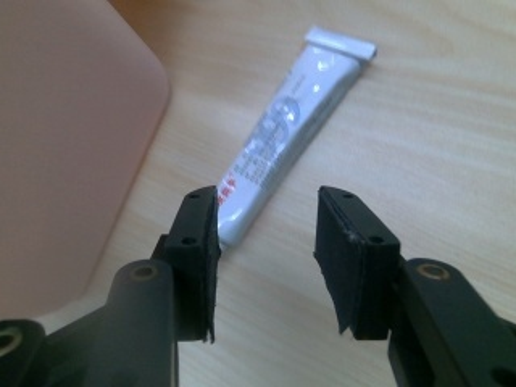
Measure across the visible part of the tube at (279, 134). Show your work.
Physical size ~ 2.6 cm
Endpoints: (258, 119), (303, 151)
Size in the image = sqrt((303 - 258)**2 + (151 - 119)**2) = 55 px
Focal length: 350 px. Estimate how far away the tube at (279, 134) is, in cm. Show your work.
Depth = focal length * physical size / size in the image = 350 * 2.6 / 55 = 16.5 cm
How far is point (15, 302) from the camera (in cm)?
15.0
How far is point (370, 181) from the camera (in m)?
0.16
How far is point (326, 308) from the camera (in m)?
0.16
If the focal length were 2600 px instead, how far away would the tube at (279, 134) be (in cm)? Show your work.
Depth = focal length * physical size / size in the image = 2600 * 2.6 / 55 = 122.9 cm
